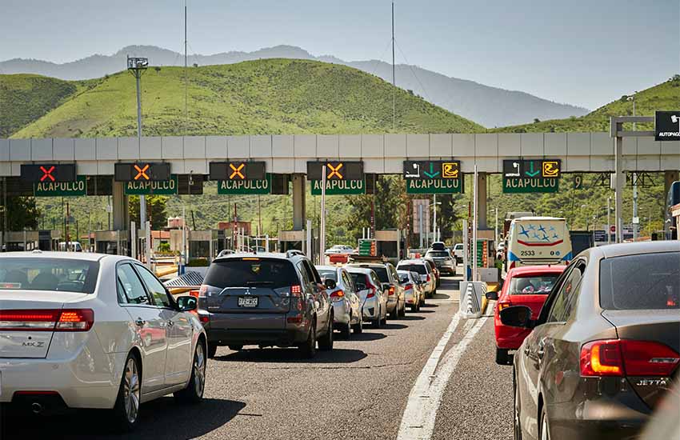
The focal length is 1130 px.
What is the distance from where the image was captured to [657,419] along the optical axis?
520cm

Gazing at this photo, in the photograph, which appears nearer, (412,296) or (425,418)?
(425,418)

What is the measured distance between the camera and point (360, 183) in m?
56.7

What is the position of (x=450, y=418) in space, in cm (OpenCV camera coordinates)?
(107, 193, 1102)

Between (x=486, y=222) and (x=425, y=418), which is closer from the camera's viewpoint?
(x=425, y=418)

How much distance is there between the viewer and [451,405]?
1205cm

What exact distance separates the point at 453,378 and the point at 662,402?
958 centimetres

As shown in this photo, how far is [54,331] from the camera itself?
9094 millimetres

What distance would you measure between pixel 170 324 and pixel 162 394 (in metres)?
0.70

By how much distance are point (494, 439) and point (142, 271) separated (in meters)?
3.86

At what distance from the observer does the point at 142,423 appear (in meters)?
10.7

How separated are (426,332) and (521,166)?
1258 inches

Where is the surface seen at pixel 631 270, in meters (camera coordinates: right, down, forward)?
(1.64, 0.28, 6.37)

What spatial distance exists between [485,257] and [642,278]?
177 ft

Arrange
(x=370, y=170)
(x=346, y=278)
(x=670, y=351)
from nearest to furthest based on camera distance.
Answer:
(x=670, y=351) → (x=346, y=278) → (x=370, y=170)

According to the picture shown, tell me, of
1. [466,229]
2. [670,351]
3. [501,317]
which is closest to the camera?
[670,351]

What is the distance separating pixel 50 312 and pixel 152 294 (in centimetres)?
208

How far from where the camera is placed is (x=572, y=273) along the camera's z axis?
24.3 feet

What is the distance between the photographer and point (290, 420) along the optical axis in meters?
10.9

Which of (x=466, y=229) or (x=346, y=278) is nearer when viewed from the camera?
(x=346, y=278)

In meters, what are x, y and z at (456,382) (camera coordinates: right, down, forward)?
(1.47, 2.05, 14.27)

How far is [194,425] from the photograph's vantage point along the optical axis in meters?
10.6

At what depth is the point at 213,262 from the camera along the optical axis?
18406 mm
